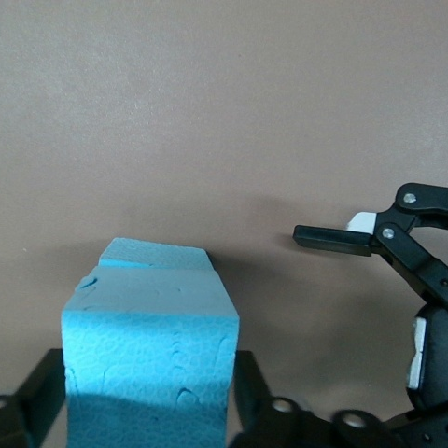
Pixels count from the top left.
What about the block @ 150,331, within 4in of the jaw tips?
yes
